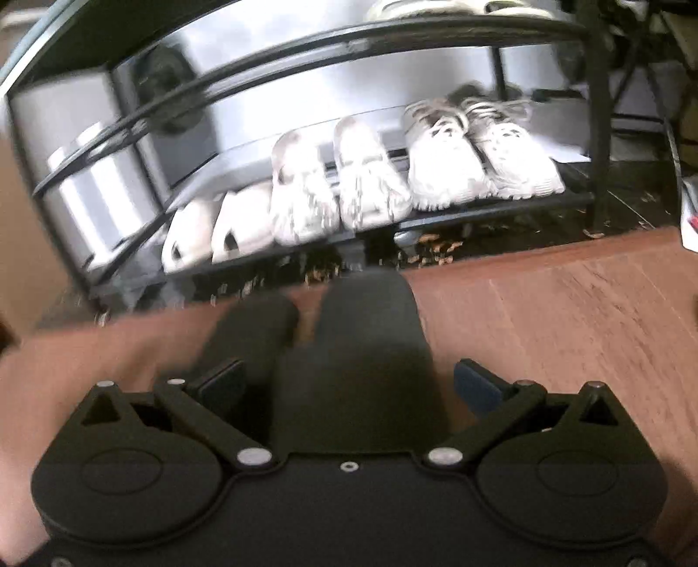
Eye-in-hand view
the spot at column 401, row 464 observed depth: 0.05 m
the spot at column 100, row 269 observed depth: 0.70 m
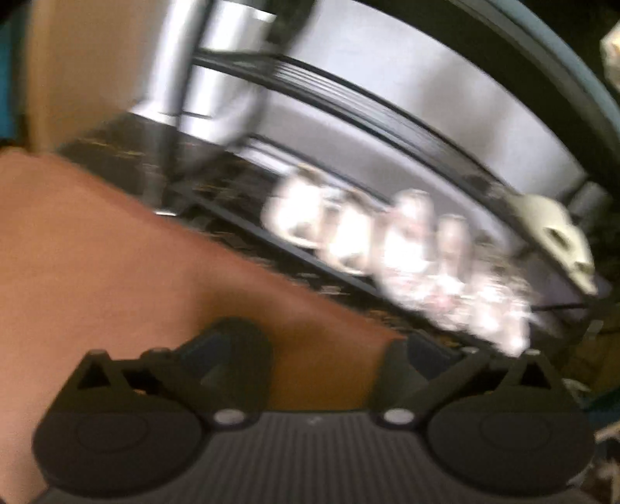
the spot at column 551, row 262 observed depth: 0.30 m
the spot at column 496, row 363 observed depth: 0.08 m
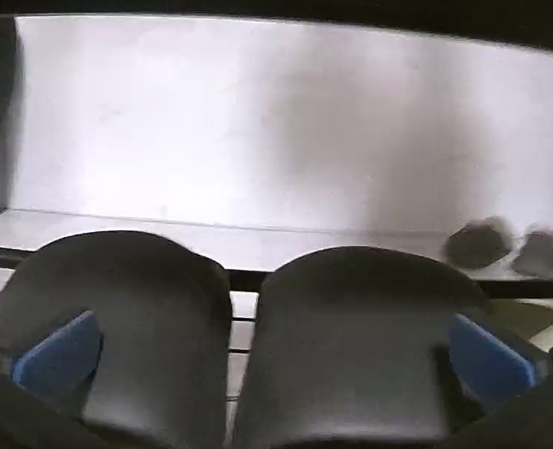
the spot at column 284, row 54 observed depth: 1.45 m
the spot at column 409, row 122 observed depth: 1.49 m
